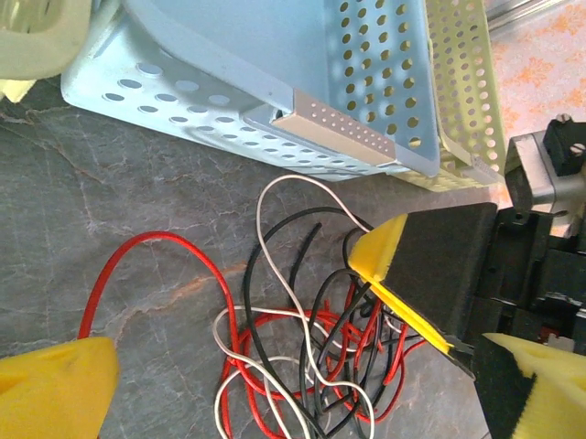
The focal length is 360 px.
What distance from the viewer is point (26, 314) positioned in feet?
0.434

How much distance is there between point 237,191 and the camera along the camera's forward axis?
0.706 feet

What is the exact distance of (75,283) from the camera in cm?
14.5

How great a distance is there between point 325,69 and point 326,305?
191 millimetres

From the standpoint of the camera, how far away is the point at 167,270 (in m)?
0.175

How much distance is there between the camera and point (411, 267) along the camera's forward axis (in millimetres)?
152

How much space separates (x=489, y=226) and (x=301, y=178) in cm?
13.8

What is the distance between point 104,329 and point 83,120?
9.1 centimetres

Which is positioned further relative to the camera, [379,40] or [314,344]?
[379,40]

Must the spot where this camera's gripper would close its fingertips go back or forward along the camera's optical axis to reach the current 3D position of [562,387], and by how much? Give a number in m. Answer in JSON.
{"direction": "back", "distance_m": 0.030}

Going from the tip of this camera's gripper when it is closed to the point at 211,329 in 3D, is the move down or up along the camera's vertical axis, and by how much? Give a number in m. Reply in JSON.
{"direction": "down", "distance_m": 0.023}

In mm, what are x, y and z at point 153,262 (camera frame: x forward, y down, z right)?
(171, 20, -64)

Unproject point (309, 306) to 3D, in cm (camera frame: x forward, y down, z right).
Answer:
(24.7, 5.9, 1.5)

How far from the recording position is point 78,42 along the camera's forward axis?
0.080 m

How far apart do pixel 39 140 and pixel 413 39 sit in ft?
0.784

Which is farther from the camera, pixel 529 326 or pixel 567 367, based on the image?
pixel 529 326

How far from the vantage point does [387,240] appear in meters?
0.163

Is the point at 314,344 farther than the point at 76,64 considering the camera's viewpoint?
Yes

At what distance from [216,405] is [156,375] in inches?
1.50

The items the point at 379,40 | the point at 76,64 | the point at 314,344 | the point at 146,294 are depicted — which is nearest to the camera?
the point at 76,64

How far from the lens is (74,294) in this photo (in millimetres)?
145

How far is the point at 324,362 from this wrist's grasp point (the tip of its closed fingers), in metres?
0.167

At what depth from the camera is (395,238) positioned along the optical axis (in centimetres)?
16.2

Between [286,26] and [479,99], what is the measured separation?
0.272m

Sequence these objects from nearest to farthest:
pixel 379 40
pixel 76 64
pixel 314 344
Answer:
pixel 76 64
pixel 314 344
pixel 379 40

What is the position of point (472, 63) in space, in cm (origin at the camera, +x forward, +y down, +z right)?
(43.0, -18.9, 22.1)

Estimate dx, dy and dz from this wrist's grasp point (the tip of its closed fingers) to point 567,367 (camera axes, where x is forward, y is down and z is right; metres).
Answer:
(-0.023, -0.006, 0.054)
